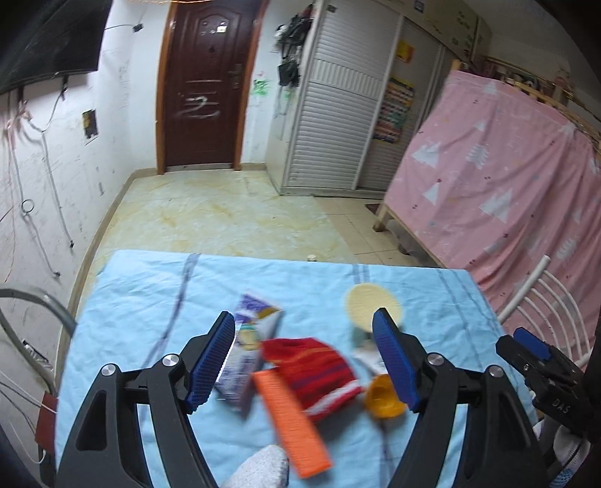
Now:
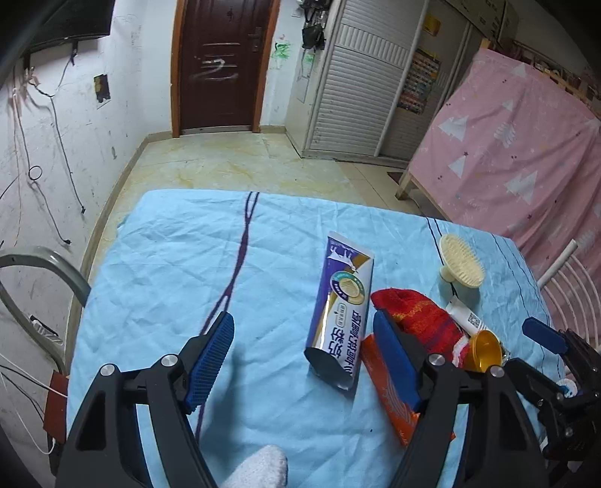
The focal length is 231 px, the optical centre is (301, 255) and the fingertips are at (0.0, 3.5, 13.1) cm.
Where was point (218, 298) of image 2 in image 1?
[158, 340]
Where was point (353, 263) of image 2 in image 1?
[259, 316]
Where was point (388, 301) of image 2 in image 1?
[270, 349]
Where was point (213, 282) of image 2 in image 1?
[156, 328]
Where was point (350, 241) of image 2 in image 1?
[264, 296]
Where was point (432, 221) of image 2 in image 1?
[360, 268]
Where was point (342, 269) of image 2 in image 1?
[244, 321]
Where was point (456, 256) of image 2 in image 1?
[367, 305]
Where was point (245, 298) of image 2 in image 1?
[177, 341]
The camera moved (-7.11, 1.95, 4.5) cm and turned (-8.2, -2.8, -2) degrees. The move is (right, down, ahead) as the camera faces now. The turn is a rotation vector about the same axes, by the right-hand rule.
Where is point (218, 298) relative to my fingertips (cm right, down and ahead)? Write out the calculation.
Match in image 1: (158, 340)
Lens distortion: too large to triangulate
Estimated depth ≈ 14.5 cm
Right of the camera ≈ -5.5 cm
Down from the camera ≈ 2.8 cm
From the fingertips = (right, down, depth) - fingertips = (-5.5, 2.8, 14.5) - (0.0, 3.5, 13.1) = (-5.5, -0.7, 1.4) cm
Is that point where the fingertips would close? no
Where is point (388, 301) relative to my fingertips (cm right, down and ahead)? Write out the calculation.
Match in image 1: (270, 349)
Lens distortion: small
Corrected for the turn = (270, 349) rotated by (8.2, 2.8, 2) degrees = (280, 311)
Parallax in x = 280 - 388 = -108 px
Pixels from centre = 280 - 301 = -21 px
Depth = (focal length * move right - pixels from centre * move ahead) / parallax = (231 * (-7.11) - (-21) * 4.5) / (-108) = (-1642.41 - (-94.5)) / (-108) = -1547.91 / (-108) = 14.3 cm
Right of the camera ≈ 5.8 cm
Down from the camera ≈ 3.0 cm
From the fingertips = (right, down, depth) - fingertips = (5.8, 3.0, 14.3) - (0.0, 3.5, 13.1) = (5.8, -0.5, 1.2) cm
Is that point where the fingertips would close? no
